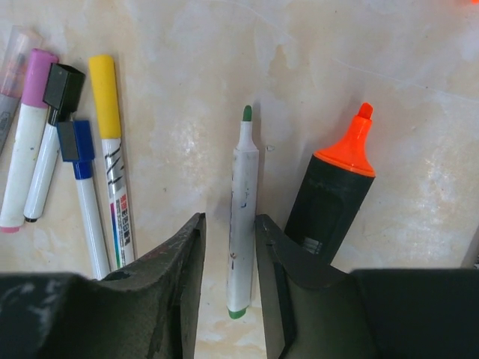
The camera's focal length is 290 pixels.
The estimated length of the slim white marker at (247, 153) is 11.2 cm.
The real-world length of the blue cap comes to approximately 3.2 cm.
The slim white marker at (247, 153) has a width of 1.2 cm.
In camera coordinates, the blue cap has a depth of 15.9 cm.
